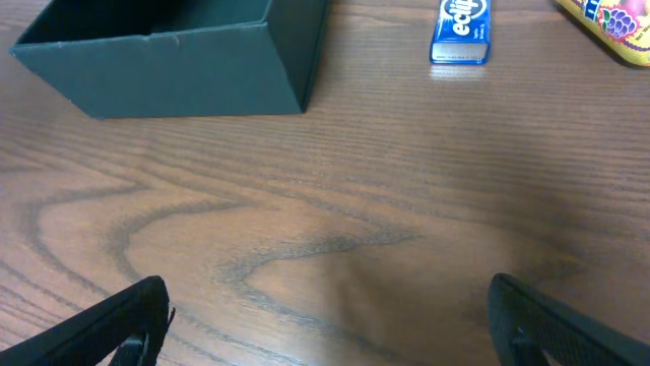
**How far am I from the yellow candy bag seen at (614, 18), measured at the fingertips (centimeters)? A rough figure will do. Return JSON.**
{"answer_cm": 25}

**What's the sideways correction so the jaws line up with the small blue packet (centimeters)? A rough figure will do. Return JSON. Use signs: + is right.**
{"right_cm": 9}

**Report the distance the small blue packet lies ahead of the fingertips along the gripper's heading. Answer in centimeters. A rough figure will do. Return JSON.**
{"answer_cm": 17}

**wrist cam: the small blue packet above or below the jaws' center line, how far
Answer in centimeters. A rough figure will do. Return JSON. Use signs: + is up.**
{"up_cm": 7}

